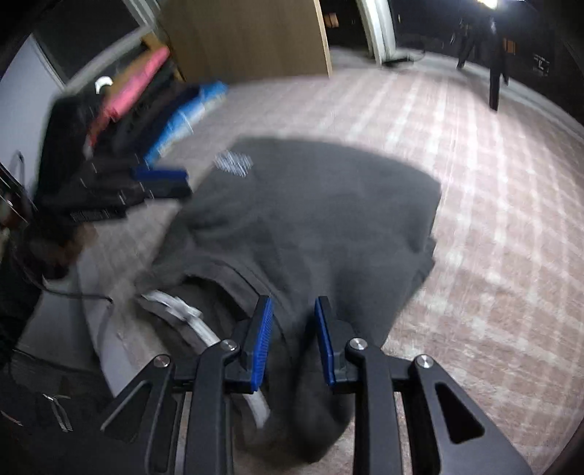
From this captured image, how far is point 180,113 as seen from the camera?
40.3cm

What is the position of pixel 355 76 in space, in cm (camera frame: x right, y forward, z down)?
(12.4, 34.0, -32.3)

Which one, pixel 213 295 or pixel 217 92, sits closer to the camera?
pixel 213 295

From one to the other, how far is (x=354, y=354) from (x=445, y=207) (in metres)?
0.18

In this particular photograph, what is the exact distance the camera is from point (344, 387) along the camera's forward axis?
0.07 meters

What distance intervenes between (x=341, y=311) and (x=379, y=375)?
6.0cm

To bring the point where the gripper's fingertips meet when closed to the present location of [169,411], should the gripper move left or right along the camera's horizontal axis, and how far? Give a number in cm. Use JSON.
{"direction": "left", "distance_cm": 4.0}

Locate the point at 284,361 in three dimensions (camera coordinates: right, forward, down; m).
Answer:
(-0.004, 0.115, 0.067)

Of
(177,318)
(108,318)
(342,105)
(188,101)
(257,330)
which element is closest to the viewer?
(257,330)

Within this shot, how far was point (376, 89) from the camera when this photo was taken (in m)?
0.30

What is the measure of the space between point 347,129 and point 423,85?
0.21 m

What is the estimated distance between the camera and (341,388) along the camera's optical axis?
6.5 centimetres

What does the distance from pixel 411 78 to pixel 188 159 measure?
17.75 inches

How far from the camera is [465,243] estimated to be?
0.16 metres

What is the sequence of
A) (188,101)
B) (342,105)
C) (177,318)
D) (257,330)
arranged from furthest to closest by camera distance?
(188,101) → (342,105) → (177,318) → (257,330)

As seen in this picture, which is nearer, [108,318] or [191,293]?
[191,293]

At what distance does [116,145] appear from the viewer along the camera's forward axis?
0.32m

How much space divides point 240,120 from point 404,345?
41.2 centimetres

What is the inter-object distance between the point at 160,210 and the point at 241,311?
276mm

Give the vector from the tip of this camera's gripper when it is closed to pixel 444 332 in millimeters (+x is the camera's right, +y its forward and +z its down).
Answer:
(116, 4, 33)

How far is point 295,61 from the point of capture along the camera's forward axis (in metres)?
0.35

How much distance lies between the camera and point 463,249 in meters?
0.16

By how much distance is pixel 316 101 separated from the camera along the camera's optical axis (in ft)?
1.05

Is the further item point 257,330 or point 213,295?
point 213,295

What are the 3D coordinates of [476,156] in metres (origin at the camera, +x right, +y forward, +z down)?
(0.224, 0.190, -0.104)

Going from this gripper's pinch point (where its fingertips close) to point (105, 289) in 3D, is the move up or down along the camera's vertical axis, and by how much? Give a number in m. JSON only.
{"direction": "down", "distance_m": 0.038}

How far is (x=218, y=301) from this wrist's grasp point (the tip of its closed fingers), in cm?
4.9
